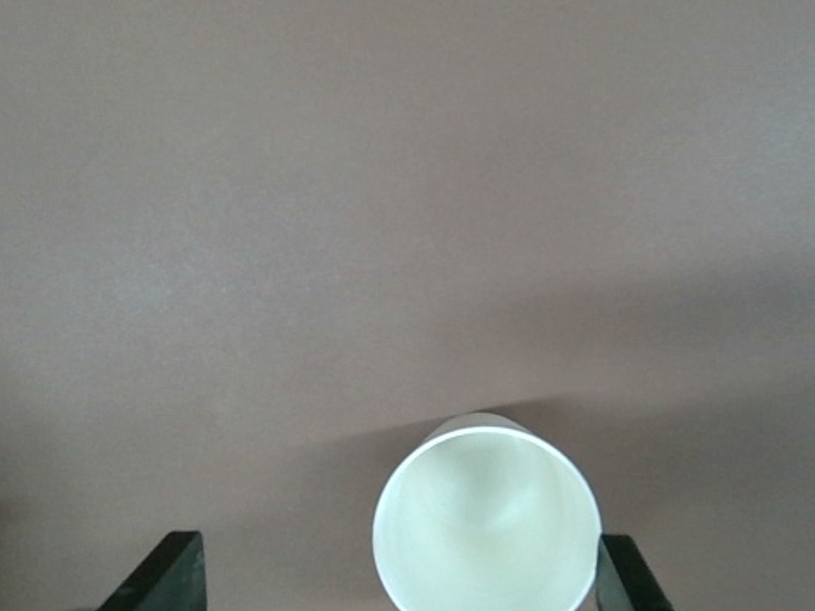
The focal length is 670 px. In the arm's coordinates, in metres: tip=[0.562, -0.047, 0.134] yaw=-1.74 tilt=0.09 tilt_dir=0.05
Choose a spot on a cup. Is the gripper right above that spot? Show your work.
Cup: at (487, 544)
Where the gripper would land: (426, 454)
Error right in the picture ~ 0.027 m
Error up in the picture ~ -0.039 m
Picture right, in the arm's axes = (cos(yaw), sin(yaw)) = (cos(-1.74), sin(-1.74)) = (-0.168, -0.986)
Picture up, in the arm's axes = (-sin(yaw), cos(yaw)) = (0.986, -0.168)
Move = error right * picture right + error up * picture up = 0.027 * (-0.168, -0.986) + (-0.039) * (0.986, -0.168) = (-0.043, -0.020) m
New position = tip + move = (0.562, -0.047) + (-0.043, -0.020) = (0.519, -0.067) m
Distance to move = sqrt((-0.043)**2 + (-0.020)**2) = 0.047 m
Lined up (within 0.02 m)? 0.047 >= 0.02, so no
